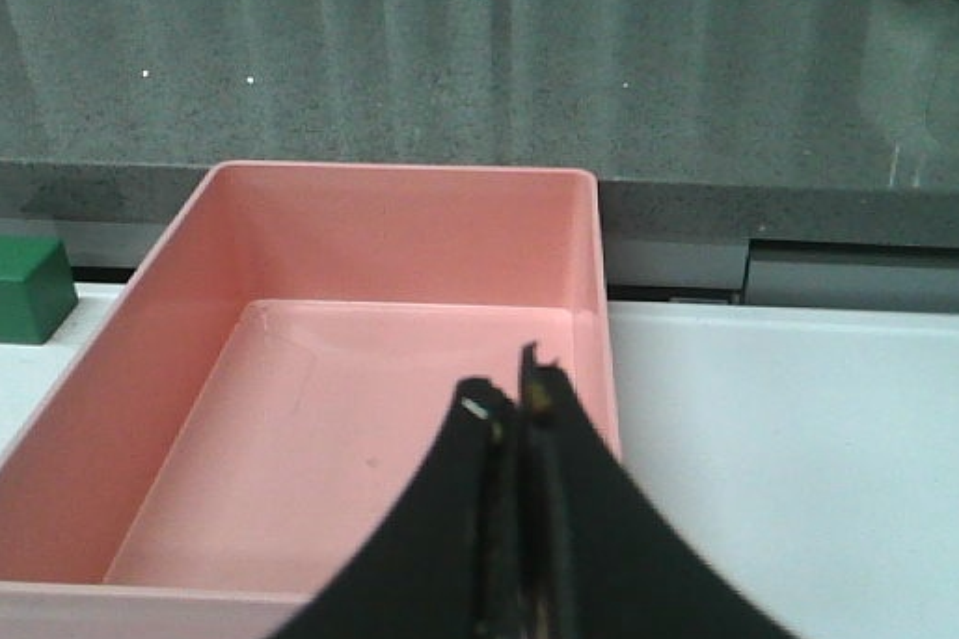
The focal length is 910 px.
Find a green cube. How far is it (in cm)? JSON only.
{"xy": [12, 287], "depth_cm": 56.0}
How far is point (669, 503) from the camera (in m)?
0.47
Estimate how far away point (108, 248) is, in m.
0.63
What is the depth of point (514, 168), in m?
0.57
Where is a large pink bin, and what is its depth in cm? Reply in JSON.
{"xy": [252, 408], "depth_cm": 52.1}
